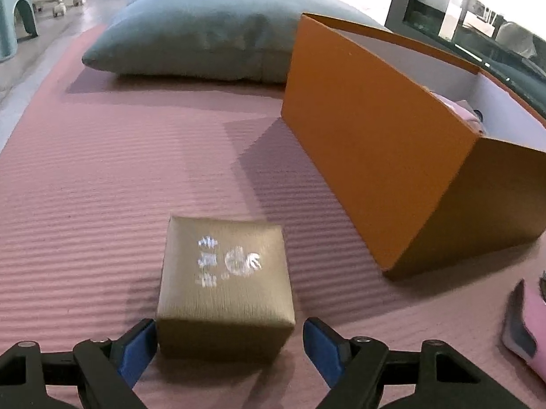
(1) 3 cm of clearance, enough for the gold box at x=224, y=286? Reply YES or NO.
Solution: NO
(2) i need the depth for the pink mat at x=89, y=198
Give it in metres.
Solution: around 0.224 m
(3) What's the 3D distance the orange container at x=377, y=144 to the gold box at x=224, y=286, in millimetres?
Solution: around 138 mm
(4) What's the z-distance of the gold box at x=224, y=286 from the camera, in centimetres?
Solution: around 13.5 cm
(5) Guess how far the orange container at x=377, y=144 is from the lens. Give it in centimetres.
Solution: around 19.1 cm
